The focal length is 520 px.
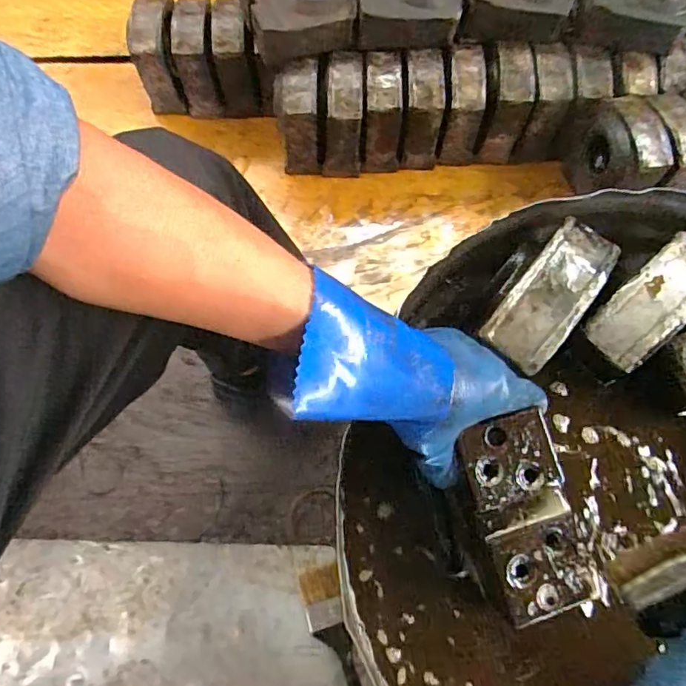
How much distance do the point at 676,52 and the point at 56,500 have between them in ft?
4.206

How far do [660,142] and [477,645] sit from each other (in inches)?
32.41

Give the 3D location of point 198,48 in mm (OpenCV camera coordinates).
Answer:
(-270, -552, 955)

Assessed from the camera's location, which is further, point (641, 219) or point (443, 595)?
point (641, 219)

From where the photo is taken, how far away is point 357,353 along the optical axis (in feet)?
1.080

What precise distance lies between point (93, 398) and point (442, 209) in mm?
794

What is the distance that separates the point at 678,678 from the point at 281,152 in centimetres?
102.2

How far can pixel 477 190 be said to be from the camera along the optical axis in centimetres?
102.3

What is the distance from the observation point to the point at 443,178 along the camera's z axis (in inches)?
41.53

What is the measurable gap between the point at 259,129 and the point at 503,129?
0.500 metres

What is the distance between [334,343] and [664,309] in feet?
1.081

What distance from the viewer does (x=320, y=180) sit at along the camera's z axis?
1.050 meters

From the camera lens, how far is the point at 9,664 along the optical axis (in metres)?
0.710

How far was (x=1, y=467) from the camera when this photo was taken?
397 mm

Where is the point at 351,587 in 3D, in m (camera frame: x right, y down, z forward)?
(0.008, 0.206, 0.451)

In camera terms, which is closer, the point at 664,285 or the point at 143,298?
the point at 143,298

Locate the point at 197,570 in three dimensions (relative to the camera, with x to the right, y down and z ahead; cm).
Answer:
(-20.2, 31.6, 74.5)

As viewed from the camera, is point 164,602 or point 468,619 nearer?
point 468,619

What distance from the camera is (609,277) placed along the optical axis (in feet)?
1.570

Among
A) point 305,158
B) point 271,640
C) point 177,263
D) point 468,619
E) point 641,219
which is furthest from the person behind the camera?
point 305,158

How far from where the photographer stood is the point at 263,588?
73.2cm

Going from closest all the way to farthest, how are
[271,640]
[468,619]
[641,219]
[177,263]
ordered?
[177,263] < [468,619] < [641,219] < [271,640]

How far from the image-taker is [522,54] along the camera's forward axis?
0.889 metres
